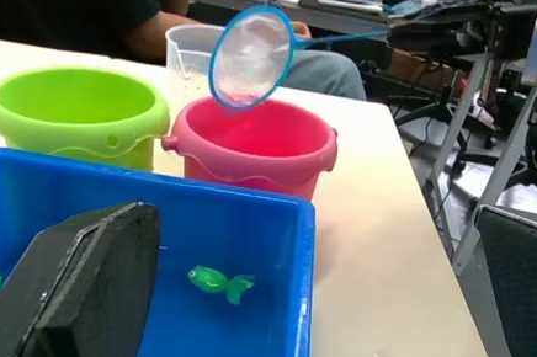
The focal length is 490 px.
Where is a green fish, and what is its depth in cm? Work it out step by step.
Position in the image: (207, 278)
Endpoints: (190, 279), (245, 290)
Span in the image = √((245 - 190)² + (290 - 279)²) = 56 px
Actual span ≈ 3.4 cm
Distance = focal length · actual span / span in the image = 490 · 3.4 / 56 = 29.8 cm
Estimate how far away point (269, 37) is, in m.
0.336
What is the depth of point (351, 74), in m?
0.920
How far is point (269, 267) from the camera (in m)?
0.298
